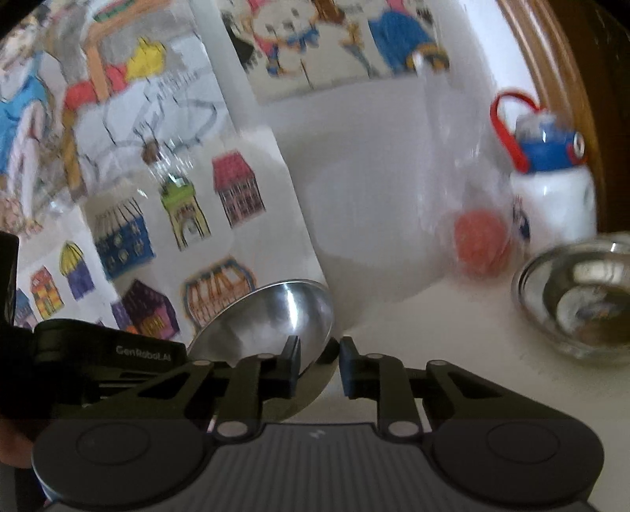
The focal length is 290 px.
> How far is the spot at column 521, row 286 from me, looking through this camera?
0.199 metres
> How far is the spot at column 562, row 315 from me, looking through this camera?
0.170 metres
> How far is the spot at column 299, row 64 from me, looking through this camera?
0.228 metres
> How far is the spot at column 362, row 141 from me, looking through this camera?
0.266 metres
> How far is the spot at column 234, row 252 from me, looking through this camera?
0.257 metres
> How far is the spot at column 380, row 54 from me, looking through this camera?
0.245 metres
